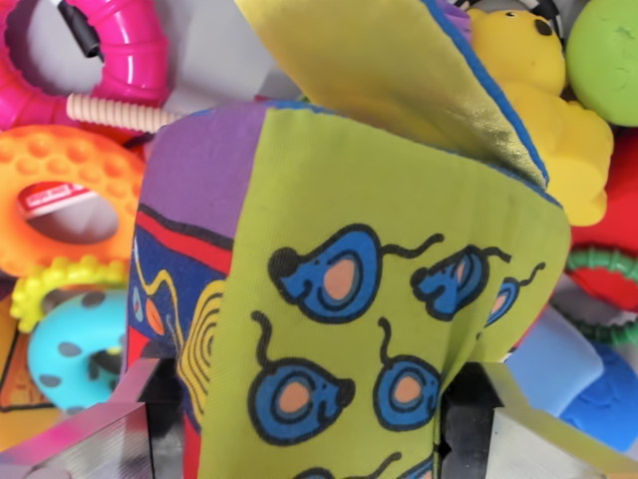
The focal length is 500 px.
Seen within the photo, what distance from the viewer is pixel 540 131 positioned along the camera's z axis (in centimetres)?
17.8

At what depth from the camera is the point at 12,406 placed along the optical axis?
238 millimetres

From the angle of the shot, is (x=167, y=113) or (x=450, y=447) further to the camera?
(x=167, y=113)

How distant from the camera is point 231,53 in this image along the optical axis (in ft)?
0.77

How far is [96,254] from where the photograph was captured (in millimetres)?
241

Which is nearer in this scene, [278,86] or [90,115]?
[90,115]

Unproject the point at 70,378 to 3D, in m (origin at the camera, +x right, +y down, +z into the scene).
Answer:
(-0.123, 0.066, 0.244)

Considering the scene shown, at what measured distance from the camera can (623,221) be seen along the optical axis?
0.21m

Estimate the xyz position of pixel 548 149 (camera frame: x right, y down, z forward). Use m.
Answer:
(0.078, -0.032, 0.180)

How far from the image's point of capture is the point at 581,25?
0.20 metres

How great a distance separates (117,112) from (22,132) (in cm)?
3.7

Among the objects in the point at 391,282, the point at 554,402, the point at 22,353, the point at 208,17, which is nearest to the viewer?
the point at 391,282

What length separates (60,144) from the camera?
20.4 cm

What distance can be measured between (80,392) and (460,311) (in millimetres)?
228

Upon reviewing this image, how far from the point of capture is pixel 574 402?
0.23 m

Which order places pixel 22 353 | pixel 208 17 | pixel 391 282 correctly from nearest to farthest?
pixel 391 282
pixel 208 17
pixel 22 353

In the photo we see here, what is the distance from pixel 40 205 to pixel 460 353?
0.22m

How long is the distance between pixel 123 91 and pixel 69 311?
0.324 ft

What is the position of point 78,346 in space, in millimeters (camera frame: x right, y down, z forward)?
(-110, 47, 225)

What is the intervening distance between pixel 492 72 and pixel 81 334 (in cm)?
20.5

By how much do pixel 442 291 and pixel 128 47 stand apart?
18.3 cm

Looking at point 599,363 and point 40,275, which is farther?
point 40,275

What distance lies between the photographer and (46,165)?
0.20 metres
